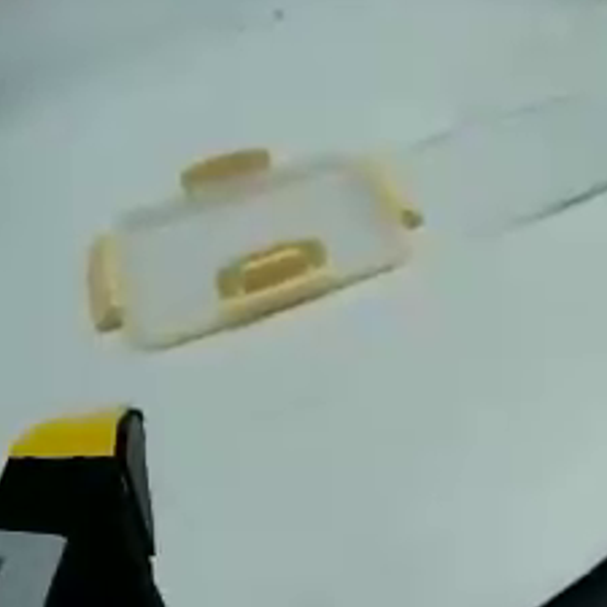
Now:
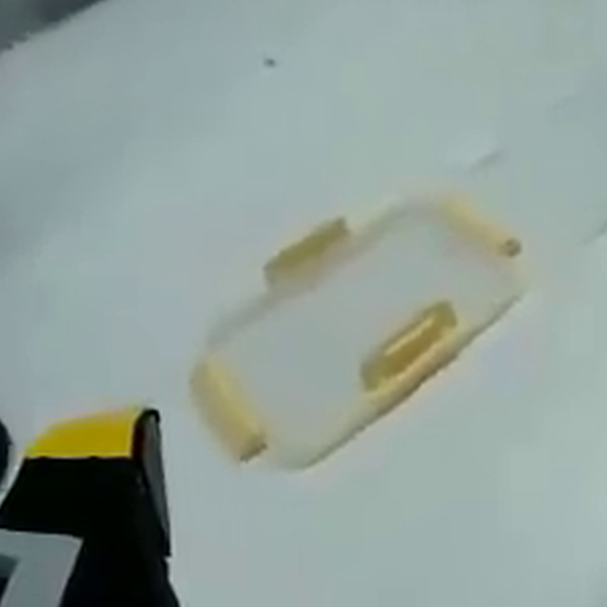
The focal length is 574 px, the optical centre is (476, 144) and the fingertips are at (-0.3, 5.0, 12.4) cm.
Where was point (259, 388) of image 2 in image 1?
[139, 275]
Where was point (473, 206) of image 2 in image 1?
[390, 175]
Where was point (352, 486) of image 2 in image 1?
[178, 379]
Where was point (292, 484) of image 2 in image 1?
[136, 362]
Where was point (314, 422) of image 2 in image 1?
[169, 314]
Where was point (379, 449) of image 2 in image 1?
[221, 354]
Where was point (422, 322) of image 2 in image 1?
[285, 250]
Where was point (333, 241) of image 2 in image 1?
[251, 169]
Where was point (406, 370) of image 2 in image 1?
[263, 291]
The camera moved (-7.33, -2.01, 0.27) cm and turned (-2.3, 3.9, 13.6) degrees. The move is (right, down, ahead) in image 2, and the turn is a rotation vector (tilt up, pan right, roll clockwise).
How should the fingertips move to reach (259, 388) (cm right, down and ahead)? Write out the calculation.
Same point in image 1: (139, 275)
Lens distortion: too large to triangulate
Depth by eye ~ 27.2 cm
Right of the camera ~ -11.6 cm
Down from the camera ~ 13.1 cm
Offset = (right, down, depth) - fingertips = (-11.6, 13.1, 27.2) - (-0.3, 5.0, 12.4) = (-11.3, 8.1, 14.8) cm
Between the fingers? no
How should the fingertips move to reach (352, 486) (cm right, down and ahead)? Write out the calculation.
Same point in image 1: (178, 379)
Lens distortion: too large to triangulate
Depth by eye ~ 22.9 cm
Right of the camera ~ -5.8 cm
Down from the camera ~ 16.0 cm
Offset = (right, down, depth) - fingertips = (-5.8, 16.0, 22.9) - (-0.3, 5.0, 12.4) = (-5.5, 11.0, 10.5) cm
Between the fingers? no
